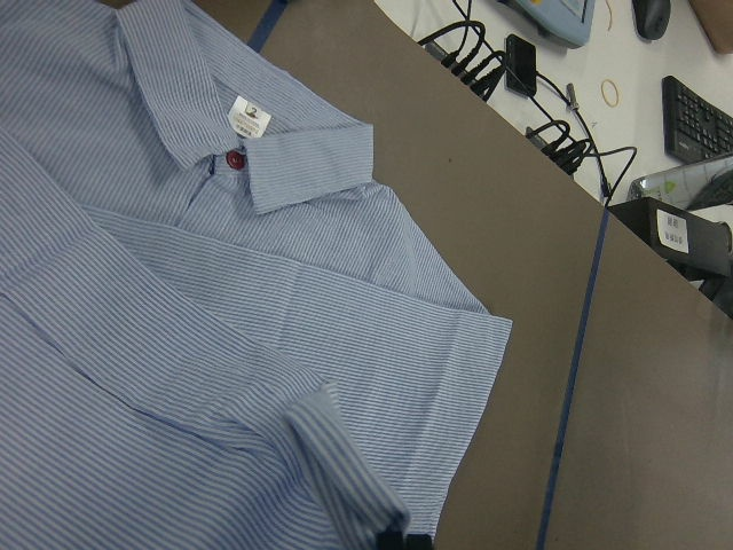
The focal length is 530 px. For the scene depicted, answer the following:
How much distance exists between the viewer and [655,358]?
605 millimetres

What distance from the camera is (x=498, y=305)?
474mm

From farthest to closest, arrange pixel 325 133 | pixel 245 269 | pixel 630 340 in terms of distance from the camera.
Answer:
pixel 630 340, pixel 325 133, pixel 245 269

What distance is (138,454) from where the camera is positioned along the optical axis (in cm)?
28.9

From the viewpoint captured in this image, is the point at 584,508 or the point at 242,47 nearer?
the point at 242,47

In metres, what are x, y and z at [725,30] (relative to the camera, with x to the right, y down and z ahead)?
(0.703, -0.486, 1.036)

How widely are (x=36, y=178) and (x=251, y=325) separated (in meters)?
0.14

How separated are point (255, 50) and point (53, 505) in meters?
0.30

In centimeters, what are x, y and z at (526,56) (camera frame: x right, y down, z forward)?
(20.8, -28.9, 69.5)

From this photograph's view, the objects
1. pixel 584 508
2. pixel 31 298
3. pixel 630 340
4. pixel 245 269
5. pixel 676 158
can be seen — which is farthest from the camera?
pixel 676 158

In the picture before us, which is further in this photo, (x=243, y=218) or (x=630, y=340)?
(x=630, y=340)

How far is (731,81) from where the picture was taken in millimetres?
1100

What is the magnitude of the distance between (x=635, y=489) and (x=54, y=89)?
61.3 cm

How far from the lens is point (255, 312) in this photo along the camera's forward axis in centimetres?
34.0

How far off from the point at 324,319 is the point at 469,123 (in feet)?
0.78

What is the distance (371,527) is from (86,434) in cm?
18.2

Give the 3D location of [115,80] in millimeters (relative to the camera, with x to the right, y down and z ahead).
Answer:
(-147, -115, 310)

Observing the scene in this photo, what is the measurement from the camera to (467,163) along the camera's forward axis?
1.557ft

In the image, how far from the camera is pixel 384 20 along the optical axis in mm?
439

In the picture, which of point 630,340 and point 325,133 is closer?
point 325,133

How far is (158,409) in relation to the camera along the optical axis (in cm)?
29.8

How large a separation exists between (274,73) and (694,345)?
595 mm

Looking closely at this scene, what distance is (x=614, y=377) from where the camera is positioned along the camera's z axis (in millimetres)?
556
